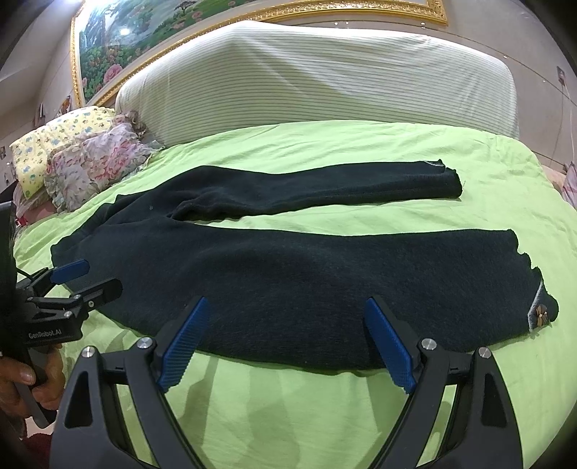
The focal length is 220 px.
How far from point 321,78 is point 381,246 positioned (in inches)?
20.50

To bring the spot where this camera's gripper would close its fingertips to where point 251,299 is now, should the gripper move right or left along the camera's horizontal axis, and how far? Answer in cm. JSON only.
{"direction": "left", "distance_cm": 2.8}

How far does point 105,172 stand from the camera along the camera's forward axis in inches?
20.53

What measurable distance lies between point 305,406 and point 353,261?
0.110m

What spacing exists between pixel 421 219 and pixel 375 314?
156 mm

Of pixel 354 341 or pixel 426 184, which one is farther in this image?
pixel 426 184

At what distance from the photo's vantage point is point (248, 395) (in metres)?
0.103

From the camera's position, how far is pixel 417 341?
0.073 metres

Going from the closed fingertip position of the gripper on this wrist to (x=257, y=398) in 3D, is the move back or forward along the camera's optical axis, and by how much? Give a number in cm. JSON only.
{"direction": "back", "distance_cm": 2.8}

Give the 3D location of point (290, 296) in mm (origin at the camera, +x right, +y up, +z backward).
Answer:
(2, -41, -149)

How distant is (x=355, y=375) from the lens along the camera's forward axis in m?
0.105

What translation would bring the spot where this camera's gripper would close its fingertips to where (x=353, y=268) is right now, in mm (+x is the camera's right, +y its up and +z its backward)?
(48, 14, -29)

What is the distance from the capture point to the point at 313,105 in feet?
1.663

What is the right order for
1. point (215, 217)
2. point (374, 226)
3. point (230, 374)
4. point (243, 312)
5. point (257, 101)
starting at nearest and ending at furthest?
point (230, 374) → point (243, 312) → point (374, 226) → point (215, 217) → point (257, 101)

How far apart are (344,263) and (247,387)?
0.112m

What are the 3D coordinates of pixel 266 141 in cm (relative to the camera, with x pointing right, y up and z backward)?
(-5.0, 22.8, -48.5)

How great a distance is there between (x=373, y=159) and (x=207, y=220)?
0.298m

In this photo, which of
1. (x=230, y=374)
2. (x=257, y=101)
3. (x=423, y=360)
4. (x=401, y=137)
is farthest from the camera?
(x=257, y=101)

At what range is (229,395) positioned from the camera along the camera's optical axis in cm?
10.3

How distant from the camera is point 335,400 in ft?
0.311

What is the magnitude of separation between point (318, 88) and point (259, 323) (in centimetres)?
57.5

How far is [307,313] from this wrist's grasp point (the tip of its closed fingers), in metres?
0.020

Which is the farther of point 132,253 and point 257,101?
point 257,101

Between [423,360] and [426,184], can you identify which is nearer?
[423,360]

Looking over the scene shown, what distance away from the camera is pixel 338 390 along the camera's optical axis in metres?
0.099

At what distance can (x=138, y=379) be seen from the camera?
49 millimetres

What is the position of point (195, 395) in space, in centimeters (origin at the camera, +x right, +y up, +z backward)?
(-5.8, -9.8, -10.2)
